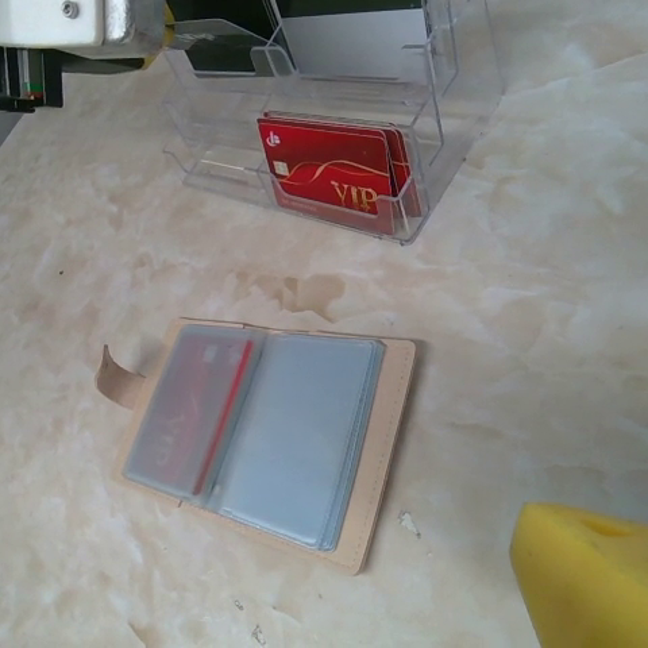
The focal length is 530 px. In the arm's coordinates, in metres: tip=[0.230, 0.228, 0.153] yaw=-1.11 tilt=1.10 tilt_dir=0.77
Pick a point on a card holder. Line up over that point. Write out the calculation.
Card holder: at (394, 412)
Going straight down, the gripper lands at: (444, 599)
Offset right in the image ≈ -0.006 m
Offset up in the image ≈ 0.074 m
Image right, in the arm's axes = (cos(yaw), sin(yaw)) = (cos(-1.11), sin(-1.11)) = (0.445, -0.896)
Image up, in the arm's axes = (-sin(yaw), cos(yaw)) = (0.896, 0.445)
Move = offset right · image right + offset up · image up = -0.006 · (0.445, -0.896) + 0.074 · (0.896, 0.445) = (0.064, 0.038) m
New position = tip + move = (0.230, 0.228) + (0.064, 0.038) = (0.294, 0.266) m
Length of the move = √(0.064² + 0.038²) = 0.074 m
Lined up before the move (within 0.02 m)? 0.074 ≥ 0.02, so no
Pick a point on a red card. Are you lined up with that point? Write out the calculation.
Red card: at (201, 412)
Going straight down, the gripper lands at: (444, 599)
Offset right in the image ≈ -0.106 m
Offset up in the image ≈ 0.095 m
Image right, in the arm's axes = (cos(yaw), sin(yaw)) = (cos(-1.11), sin(-1.11)) = (0.445, -0.896)
Image up, in the arm's axes = (-sin(yaw), cos(yaw)) = (0.896, 0.445)
Move = offset right · image right + offset up · image up = -0.106 · (0.445, -0.896) + 0.095 · (0.896, 0.445) = (0.038, 0.137) m
New position = tip + move = (0.230, 0.228) + (0.038, 0.137) = (0.268, 0.365) m
Length of the move = √(0.038² + 0.137²) = 0.142 m
Lined up (within 0.02 m)? 0.142 ≥ 0.02, so no
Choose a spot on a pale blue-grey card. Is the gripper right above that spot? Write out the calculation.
Pale blue-grey card: at (296, 432)
Going straight down, the gripper lands at: (444, 599)
Offset right in the image ≈ -0.052 m
Offset up in the image ≈ 0.074 m
Image right, in the arm's axes = (cos(yaw), sin(yaw)) = (cos(-1.11), sin(-1.11)) = (0.445, -0.896)
Image up, in the arm's axes = (-sin(yaw), cos(yaw)) = (0.896, 0.445)
Move = offset right · image right + offset up · image up = -0.052 · (0.445, -0.896) + 0.074 · (0.896, 0.445) = (0.043, 0.080) m
New position = tip + move = (0.230, 0.228) + (0.043, 0.080) = (0.273, 0.308) m
Length of the move = √(0.043² + 0.080²) = 0.091 m
Lined up (within 0.02 m)? 0.091 ≥ 0.02, so no
